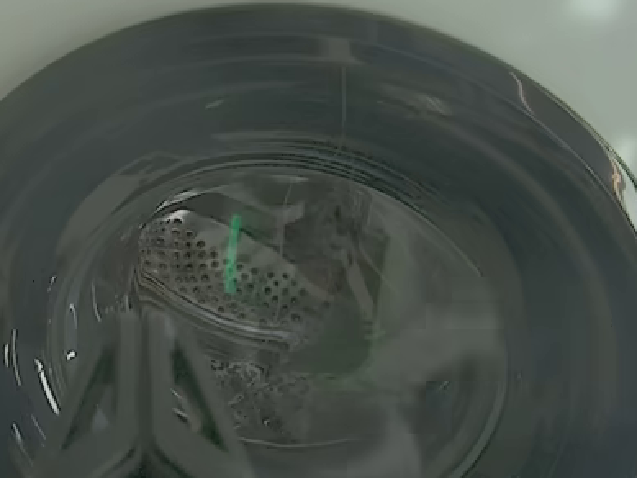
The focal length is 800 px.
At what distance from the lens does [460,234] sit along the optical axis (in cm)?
52.7

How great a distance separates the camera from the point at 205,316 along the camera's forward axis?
1.968 ft

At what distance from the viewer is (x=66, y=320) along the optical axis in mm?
545

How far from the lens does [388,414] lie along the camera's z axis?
61.0 cm

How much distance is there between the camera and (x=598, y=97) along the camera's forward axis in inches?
18.90

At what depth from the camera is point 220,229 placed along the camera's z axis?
1.862 ft

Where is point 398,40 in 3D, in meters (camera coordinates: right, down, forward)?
(0.039, -0.103, 0.439)

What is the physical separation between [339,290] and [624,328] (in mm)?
177

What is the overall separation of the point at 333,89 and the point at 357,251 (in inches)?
5.54

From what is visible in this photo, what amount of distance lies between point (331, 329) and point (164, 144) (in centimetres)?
20.2

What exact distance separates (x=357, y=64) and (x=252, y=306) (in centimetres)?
22.2

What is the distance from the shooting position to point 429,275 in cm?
55.8

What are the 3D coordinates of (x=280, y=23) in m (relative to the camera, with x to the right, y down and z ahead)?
(-0.021, -0.114, 0.433)

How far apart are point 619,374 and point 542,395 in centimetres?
4.9

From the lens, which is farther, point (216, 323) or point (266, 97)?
point (216, 323)

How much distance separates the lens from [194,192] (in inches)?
20.85

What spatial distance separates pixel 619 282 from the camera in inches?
19.61

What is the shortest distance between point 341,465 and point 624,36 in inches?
13.93

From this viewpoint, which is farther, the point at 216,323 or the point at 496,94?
the point at 216,323

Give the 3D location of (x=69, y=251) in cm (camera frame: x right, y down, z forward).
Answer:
(-16.6, 0.8, 51.5)
